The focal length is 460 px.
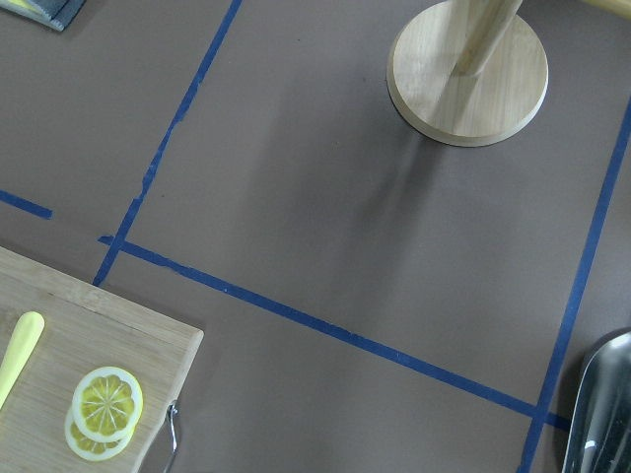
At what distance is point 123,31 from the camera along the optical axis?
0.47 meters

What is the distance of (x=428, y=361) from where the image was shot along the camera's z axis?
1.276 ft

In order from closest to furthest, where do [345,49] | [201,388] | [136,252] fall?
1. [201,388]
2. [136,252]
3. [345,49]

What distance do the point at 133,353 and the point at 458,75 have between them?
0.39 m

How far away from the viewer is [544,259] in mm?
401

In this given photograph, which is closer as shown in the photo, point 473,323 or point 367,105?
point 473,323

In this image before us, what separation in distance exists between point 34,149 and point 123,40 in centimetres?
14.1

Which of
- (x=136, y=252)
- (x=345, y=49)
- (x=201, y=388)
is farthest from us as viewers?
(x=345, y=49)

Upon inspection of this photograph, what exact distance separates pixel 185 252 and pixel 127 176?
3.76 inches

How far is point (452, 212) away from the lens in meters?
0.41

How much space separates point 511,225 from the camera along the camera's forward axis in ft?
1.34

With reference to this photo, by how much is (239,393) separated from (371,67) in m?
0.33

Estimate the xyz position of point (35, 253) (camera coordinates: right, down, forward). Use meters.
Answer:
(-0.262, 0.017, 0.424)

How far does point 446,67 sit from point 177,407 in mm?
392

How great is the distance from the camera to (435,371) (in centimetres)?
38.7

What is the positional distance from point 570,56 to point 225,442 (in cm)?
47.7

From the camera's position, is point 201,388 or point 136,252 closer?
point 201,388

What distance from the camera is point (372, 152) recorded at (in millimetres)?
429

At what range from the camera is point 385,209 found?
417 millimetres

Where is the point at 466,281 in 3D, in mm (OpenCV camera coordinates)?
(132, 41, 401)

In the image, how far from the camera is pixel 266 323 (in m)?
0.40

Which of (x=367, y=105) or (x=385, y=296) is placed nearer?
(x=385, y=296)

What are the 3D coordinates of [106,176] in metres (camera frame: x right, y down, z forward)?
(-0.201, -0.056, 0.436)
